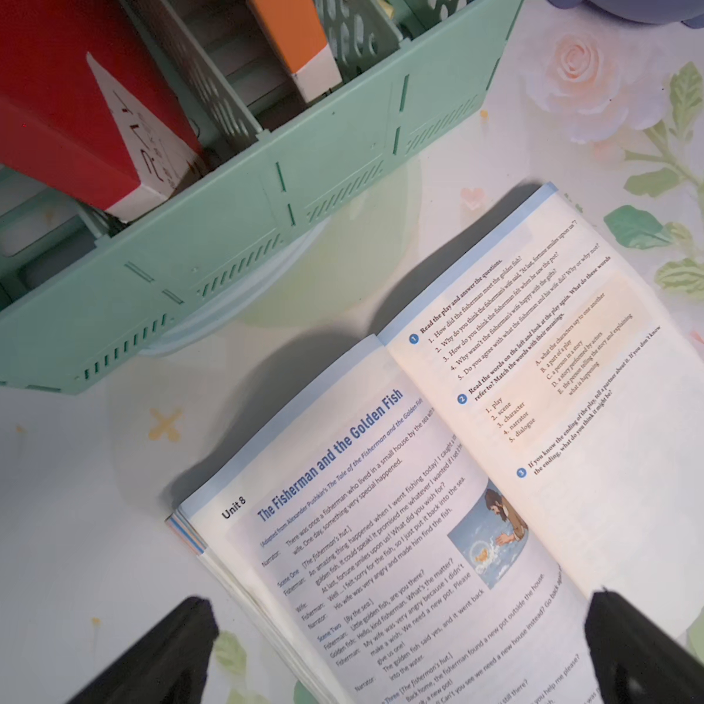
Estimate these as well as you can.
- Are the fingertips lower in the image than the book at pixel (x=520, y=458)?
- yes
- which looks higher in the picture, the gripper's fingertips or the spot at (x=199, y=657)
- the gripper's fingertips
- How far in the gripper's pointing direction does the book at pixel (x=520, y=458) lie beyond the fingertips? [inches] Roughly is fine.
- 6 inches
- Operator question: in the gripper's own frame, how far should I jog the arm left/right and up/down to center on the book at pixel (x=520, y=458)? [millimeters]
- right by 75 millimeters, down by 82 millimeters
